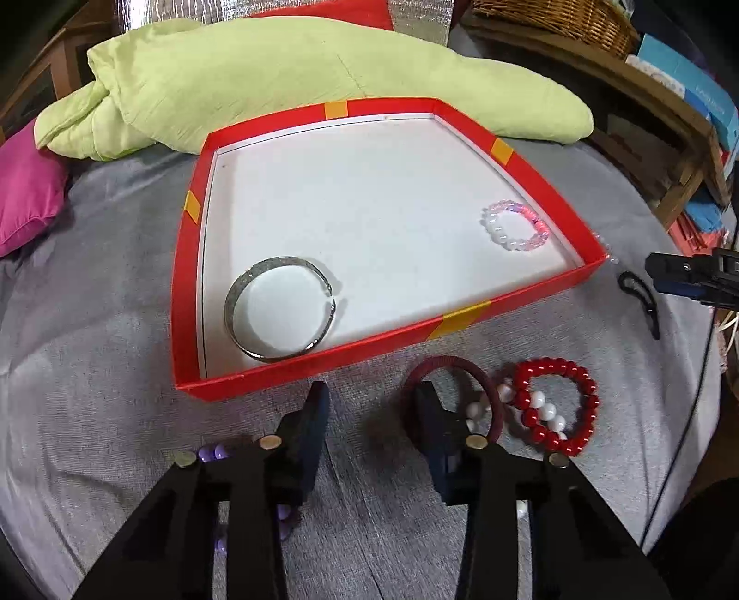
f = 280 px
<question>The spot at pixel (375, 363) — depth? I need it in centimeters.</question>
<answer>13.6 cm.</answer>
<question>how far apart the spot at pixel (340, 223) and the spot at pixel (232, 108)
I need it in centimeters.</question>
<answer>20.6 cm.</answer>
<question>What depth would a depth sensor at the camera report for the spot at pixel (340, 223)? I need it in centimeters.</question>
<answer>17.7 cm.</answer>
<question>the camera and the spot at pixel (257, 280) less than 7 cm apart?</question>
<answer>No.</answer>
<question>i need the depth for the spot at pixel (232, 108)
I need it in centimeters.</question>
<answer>21.2 cm.</answer>
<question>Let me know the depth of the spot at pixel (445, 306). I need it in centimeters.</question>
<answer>14.9 cm.</answer>
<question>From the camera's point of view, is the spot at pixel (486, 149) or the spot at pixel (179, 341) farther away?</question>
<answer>The spot at pixel (486, 149).</answer>
